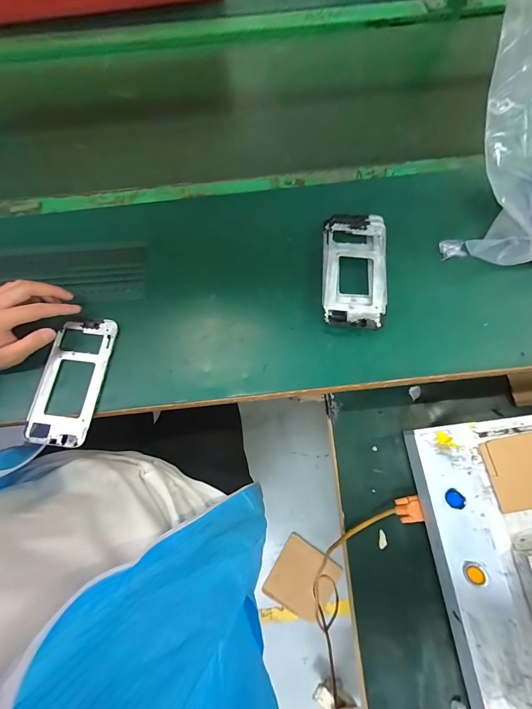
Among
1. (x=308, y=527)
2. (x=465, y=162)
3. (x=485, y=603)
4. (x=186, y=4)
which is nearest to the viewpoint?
(x=485, y=603)

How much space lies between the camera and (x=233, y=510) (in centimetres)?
45.6

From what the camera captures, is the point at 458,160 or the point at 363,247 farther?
the point at 458,160

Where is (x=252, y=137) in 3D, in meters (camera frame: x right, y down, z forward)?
(-0.028, -0.444, 0.639)

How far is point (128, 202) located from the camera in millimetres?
476

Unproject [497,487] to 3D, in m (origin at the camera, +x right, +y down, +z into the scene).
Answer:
(0.269, 0.155, 0.363)

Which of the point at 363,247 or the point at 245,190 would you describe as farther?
the point at 245,190

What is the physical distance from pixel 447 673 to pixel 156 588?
17.00 inches

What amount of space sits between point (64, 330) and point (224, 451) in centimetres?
31.8

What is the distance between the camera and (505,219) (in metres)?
0.418

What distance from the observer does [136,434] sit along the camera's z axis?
0.602 meters

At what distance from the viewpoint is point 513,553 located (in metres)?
0.341

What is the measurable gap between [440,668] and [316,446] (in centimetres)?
67.7

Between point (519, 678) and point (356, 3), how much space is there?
1.066 meters

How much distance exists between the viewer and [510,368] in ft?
1.233

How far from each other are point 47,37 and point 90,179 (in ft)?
0.849

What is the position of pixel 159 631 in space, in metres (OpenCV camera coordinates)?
(-0.074, 0.193, 0.217)

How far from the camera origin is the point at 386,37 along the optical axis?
24.40 inches

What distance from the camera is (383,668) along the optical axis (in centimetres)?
40.5

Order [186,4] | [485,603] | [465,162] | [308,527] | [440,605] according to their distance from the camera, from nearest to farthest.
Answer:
1. [485,603]
2. [440,605]
3. [465,162]
4. [186,4]
5. [308,527]

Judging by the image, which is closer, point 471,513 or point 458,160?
point 471,513

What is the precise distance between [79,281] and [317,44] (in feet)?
2.206

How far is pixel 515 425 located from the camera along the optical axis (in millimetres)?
387
